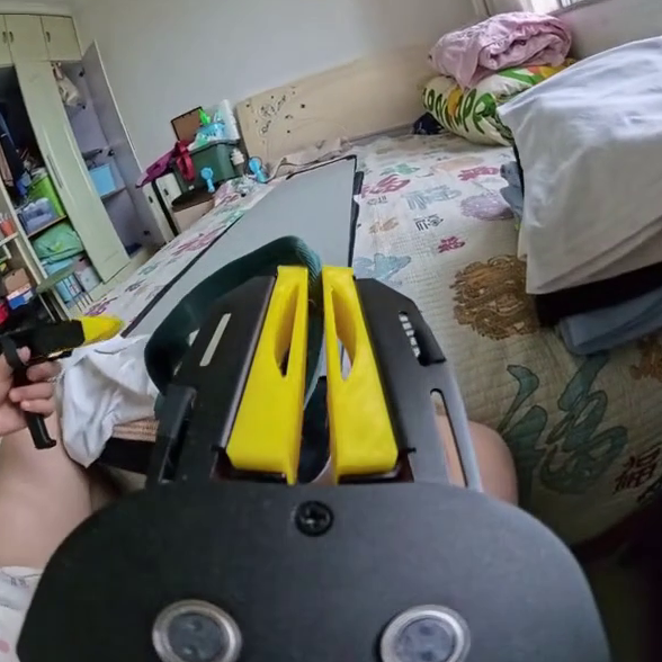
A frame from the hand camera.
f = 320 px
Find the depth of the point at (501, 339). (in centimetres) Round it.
Approximately 48 centimetres.
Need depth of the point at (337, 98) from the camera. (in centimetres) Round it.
Approximately 282 centimetres.
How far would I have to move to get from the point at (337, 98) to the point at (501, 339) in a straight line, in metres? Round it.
Approximately 3.43 metres.
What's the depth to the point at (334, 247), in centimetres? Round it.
Approximately 90 centimetres.
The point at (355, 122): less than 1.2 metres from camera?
No.
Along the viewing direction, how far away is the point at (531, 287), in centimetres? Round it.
Approximately 39 centimetres.
